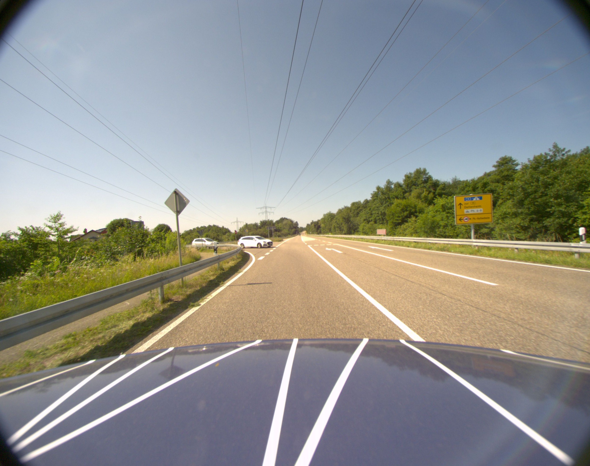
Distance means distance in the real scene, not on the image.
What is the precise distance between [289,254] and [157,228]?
59.4 m

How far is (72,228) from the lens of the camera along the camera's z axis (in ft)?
49.6

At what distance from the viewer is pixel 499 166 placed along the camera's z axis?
60.6 meters

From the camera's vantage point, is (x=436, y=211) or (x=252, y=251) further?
(x=436, y=211)

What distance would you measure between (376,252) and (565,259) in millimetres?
8476

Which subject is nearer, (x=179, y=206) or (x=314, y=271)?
(x=179, y=206)

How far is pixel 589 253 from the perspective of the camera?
7.01 metres

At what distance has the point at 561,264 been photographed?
24.1 feet

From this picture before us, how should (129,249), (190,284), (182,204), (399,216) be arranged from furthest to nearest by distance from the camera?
(399,216) → (129,249) → (190,284) → (182,204)

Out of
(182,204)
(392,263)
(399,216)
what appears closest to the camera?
(182,204)

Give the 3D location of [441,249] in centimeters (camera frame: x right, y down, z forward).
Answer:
(925, 87, 1322)

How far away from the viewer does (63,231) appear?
565 inches

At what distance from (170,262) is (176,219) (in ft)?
21.8

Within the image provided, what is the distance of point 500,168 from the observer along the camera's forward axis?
59.7 meters

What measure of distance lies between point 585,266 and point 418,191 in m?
49.9

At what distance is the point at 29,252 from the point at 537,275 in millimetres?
27571

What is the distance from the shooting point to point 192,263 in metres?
14.4

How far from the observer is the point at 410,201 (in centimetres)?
3294

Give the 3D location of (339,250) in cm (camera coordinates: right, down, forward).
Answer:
(362, 130, 1733)

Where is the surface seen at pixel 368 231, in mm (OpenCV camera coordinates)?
(15580, -799, 44748)

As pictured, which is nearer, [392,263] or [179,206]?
[179,206]

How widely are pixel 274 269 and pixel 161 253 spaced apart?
10.7 m

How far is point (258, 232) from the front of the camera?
65.2 meters
